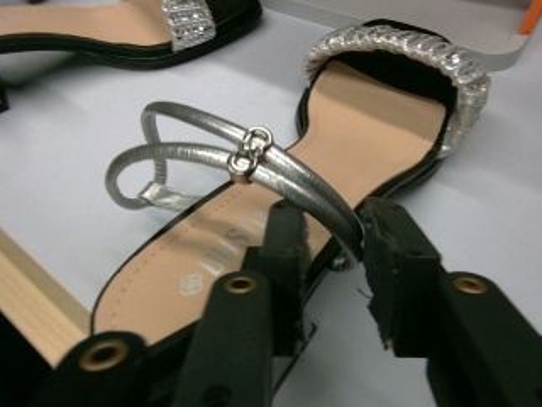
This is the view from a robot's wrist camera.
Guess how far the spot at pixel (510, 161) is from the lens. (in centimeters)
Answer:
Approx. 18 cm
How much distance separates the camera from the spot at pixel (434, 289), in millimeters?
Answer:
Approx. 71 mm
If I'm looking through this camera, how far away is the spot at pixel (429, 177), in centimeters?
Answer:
Approx. 18 cm
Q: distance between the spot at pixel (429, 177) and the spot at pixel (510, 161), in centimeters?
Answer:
Approx. 5 cm
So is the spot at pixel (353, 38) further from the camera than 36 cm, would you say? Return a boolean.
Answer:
False
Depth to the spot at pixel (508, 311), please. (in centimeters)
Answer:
Approx. 6 cm
